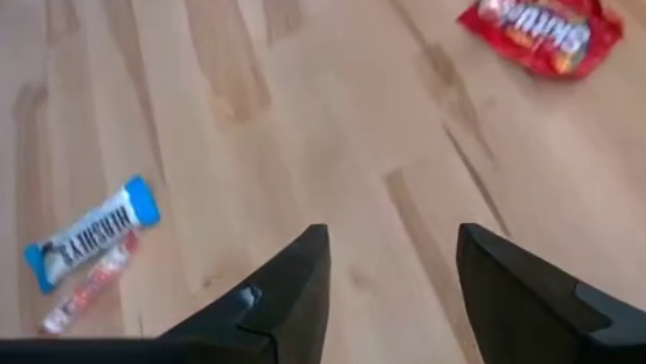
Operator: distance from camera to the surface at x=520, y=143 in millimetres? Number only.
Robot: 226
Operator: How far does the red packet seen at x=545, y=13 lie from the point of view of this shot in millimetres? Number only.
Robot: 235
Operator: Would you say the bar seen at x=91, y=233 or the surface at x=133, y=15 is farther from the camera?
Robot: surface at x=133, y=15
Operator: Which is closer: the surface at x=344, y=253, the surface at x=341, y=47?
Robot: surface at x=344, y=253
Operator: How much distance separates the camera from the surface at x=519, y=278 in millimetres? Number only.
Robot: 74
Operator: What distance separates the surface at x=275, y=238 from the camera in millimetres? Number only.
Robot: 260
